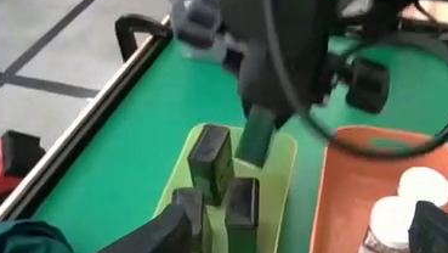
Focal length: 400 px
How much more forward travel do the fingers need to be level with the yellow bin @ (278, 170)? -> 365 millimetres.
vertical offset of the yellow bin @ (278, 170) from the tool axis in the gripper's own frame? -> Down: 130 millimetres.
